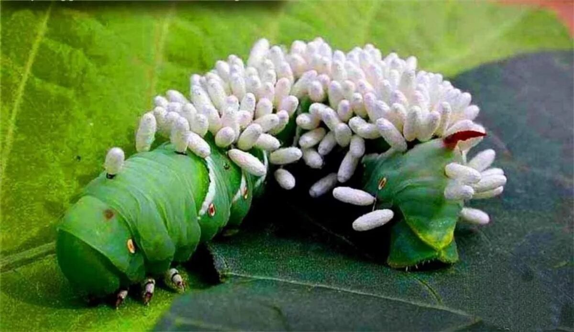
(1) the depth at the cluster of white cocoons @ (330, 118)?
1: 128 mm
2: 72 mm
3: 226 mm
Solution: 1
(2) Can you tell how far the spot at pixel (373, 232) is from the camera?
1: 373 mm
2: 73 mm
3: 217 mm
4: 126 mm
Solution: 4
(3) Which lies at the greater depth: the spot at pixel (104, 280) or the spot at pixel (545, 197)?
1: the spot at pixel (545, 197)
2: the spot at pixel (104, 280)
Solution: 1
(4) depth from camera for the spot at pixel (548, 252)
1: 74 mm
2: 128 mm
3: 43 mm
Solution: 2
